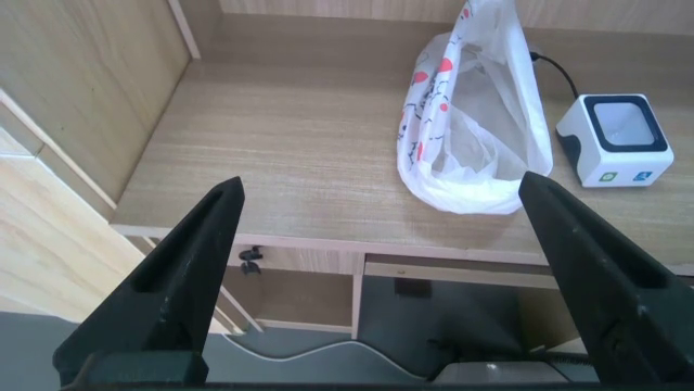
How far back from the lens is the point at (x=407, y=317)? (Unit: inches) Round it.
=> The depth is 43 in.
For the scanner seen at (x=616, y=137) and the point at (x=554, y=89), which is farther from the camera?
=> It would be the point at (x=554, y=89).
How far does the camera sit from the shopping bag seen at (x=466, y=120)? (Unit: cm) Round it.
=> About 52 cm from the camera.
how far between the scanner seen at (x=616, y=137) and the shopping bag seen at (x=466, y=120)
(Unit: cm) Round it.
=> Somewhere around 18 cm.
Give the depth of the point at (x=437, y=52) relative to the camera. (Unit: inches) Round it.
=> It's 21 in away.
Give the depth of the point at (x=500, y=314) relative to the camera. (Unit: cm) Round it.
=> Roughly 109 cm from the viewpoint.
